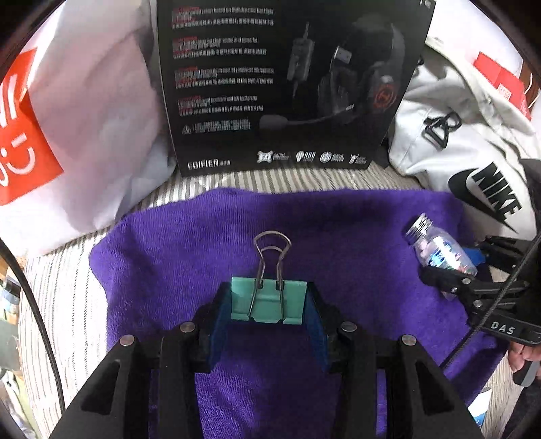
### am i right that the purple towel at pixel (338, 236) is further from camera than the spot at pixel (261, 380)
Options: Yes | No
Yes

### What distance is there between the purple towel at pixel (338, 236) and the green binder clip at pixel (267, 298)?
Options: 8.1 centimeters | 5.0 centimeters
8.1 centimeters

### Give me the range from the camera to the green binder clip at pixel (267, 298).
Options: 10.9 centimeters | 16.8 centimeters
10.9 centimeters

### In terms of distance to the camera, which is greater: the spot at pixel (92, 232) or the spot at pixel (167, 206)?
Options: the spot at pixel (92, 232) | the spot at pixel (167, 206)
the spot at pixel (92, 232)

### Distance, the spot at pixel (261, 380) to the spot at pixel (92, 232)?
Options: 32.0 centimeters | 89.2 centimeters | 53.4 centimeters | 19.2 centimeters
19.2 centimeters

